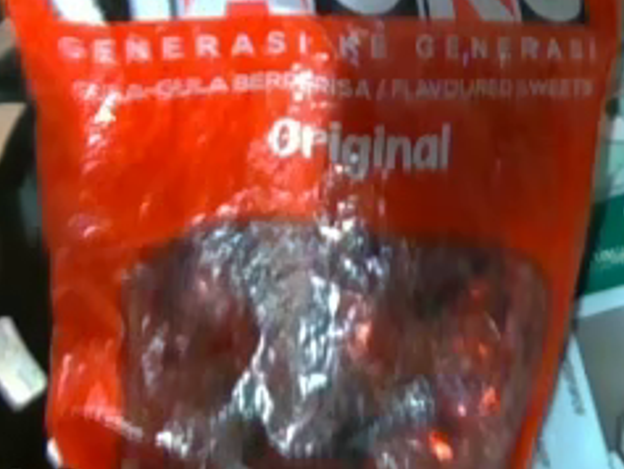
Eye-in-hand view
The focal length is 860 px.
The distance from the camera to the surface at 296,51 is 12.9 centimetres.
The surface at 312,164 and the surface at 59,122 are 3.9 centimetres apart.
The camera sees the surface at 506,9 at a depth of 13.9 centimetres.
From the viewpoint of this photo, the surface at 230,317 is 15.0 centimetres away.
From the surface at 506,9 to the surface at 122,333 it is 8.5 centimetres.
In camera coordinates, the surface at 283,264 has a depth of 14.6 centimetres.
